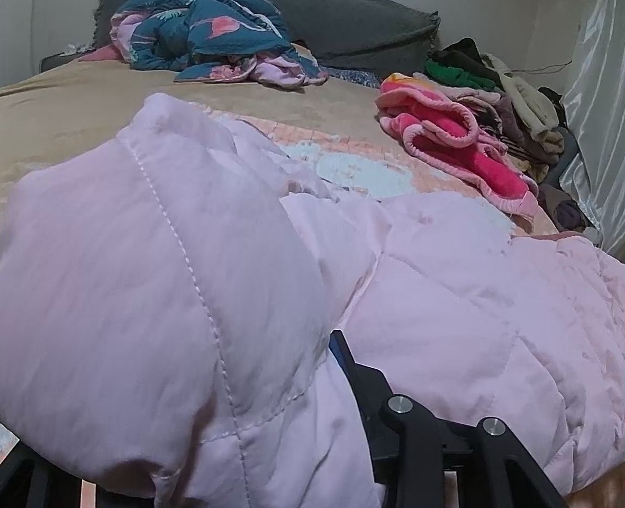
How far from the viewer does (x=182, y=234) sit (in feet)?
0.193

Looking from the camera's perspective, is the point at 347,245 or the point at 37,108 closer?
the point at 347,245

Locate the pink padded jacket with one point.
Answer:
(454, 299)

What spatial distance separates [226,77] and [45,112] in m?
0.594

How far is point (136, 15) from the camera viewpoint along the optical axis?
107.9 centimetres

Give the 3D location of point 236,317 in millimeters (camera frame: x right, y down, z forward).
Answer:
(-15, 12, 61)

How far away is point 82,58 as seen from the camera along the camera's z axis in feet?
3.864

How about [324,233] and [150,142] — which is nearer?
[150,142]

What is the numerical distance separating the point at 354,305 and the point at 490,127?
182.7cm

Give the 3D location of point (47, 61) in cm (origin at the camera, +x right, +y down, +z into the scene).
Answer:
(-171.8, -135.2, 135.3)

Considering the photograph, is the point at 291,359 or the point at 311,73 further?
the point at 311,73

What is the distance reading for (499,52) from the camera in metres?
1.773

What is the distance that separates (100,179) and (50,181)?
0.047 ft

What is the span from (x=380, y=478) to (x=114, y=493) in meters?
0.059

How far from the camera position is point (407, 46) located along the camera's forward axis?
67.27 inches

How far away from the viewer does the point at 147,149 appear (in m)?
0.066

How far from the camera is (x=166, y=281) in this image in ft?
0.180

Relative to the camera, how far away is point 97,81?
827 millimetres
